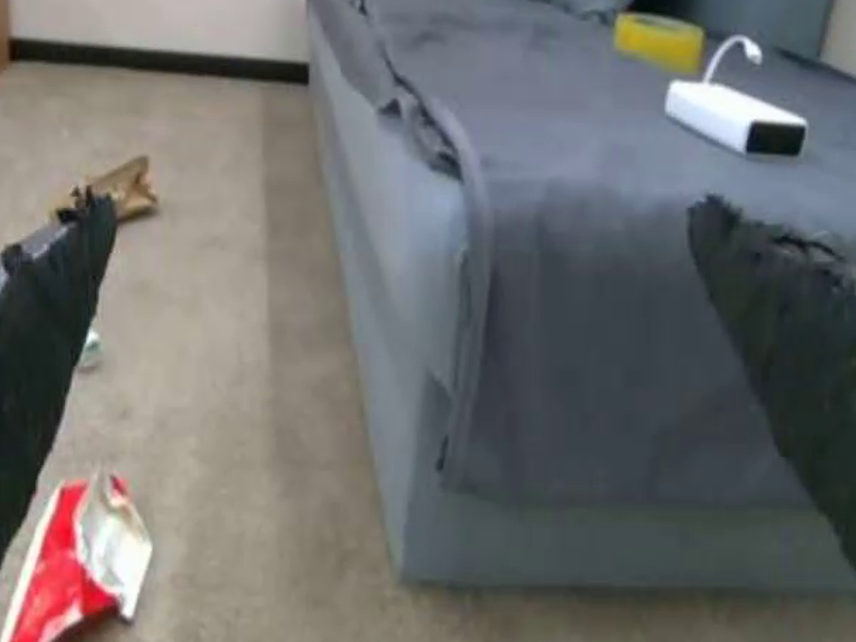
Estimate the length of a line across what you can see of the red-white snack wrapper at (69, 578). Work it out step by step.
Actual size ≈ 9.7 cm
Opposite edges: (24, 564), (137, 599)
Size in the image = √((137 - 24)² + (599 - 564)²) = 118 px
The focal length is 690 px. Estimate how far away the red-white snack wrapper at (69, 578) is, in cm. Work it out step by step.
Distance from the camera = focal length × actual size / size in the image = 690 × 9.7 / 118 = 56.7 cm
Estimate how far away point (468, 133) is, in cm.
55.6
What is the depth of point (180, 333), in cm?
92.2
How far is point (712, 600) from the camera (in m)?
0.65
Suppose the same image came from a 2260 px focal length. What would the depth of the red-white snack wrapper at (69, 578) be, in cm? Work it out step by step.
Distance from the camera = focal length × actual size / size in the image = 2260 × 9.7 / 118 = 185.8 cm
